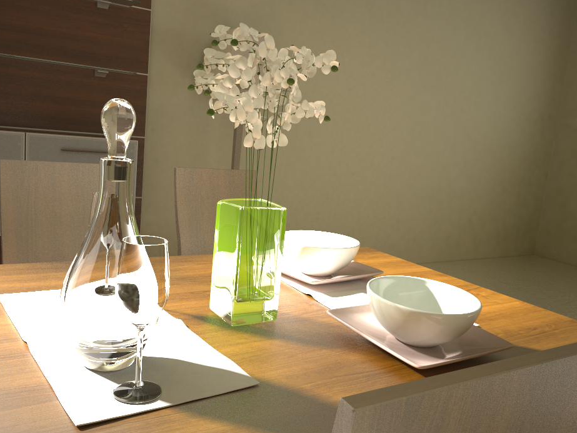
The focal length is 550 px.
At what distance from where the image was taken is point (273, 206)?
3.75 feet

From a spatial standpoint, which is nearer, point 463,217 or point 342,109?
point 342,109

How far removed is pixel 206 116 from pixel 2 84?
130cm

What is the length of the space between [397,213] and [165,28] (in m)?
2.65

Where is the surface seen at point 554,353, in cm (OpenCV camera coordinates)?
(26, 13, 53)

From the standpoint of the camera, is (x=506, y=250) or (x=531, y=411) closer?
(x=531, y=411)

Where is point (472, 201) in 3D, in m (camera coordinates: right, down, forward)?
(1.92, -0.16, 5.75)

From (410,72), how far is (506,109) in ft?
4.74

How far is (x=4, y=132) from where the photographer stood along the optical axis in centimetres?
297

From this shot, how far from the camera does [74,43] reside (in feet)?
11.1

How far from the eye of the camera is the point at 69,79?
3.42 meters

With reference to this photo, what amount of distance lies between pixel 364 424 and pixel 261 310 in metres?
0.79

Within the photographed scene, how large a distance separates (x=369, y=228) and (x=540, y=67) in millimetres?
2766

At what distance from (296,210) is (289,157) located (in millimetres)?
441

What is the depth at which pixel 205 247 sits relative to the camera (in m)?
2.11

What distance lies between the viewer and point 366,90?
4714 millimetres

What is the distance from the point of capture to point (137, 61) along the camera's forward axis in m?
3.61

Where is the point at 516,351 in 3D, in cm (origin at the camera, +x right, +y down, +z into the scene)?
(48, 28, 115)

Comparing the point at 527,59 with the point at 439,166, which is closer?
the point at 439,166

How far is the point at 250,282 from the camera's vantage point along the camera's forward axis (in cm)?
114

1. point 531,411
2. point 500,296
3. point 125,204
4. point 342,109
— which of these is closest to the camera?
point 531,411

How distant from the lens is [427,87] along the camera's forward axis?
509 centimetres

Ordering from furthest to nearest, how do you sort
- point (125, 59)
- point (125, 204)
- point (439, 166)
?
1. point (439, 166)
2. point (125, 59)
3. point (125, 204)
